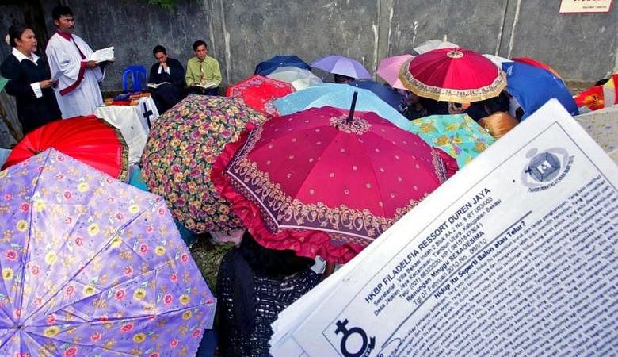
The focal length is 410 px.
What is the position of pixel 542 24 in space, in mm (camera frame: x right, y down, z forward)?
(4546, -3002, 8008)

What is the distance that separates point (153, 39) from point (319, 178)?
301 inches

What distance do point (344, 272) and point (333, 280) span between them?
33mm

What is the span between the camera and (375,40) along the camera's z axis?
8242mm

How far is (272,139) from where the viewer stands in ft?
7.29

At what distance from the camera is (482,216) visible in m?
0.97

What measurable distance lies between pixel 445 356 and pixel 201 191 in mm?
2167

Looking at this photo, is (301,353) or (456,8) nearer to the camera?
(301,353)

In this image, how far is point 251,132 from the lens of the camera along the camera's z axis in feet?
8.39

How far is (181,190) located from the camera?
2.88 m

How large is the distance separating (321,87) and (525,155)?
288 cm

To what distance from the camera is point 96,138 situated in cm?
295

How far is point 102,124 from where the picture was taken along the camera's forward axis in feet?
10.4

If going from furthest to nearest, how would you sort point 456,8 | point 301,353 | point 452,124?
point 456,8 → point 452,124 → point 301,353

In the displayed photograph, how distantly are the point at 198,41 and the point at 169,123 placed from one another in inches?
185

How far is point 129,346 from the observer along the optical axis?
5.05 ft

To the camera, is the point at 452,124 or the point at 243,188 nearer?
the point at 243,188

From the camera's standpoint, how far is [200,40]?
24.7 feet

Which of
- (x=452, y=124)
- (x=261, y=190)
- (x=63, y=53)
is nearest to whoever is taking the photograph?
(x=261, y=190)

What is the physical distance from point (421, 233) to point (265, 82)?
3.89 meters

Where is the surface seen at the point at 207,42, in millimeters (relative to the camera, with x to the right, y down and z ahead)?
(-2041, -2745, 8305)

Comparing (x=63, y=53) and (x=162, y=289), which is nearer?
(x=162, y=289)

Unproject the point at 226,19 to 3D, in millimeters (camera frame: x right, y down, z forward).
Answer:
(-1643, -3152, 8156)
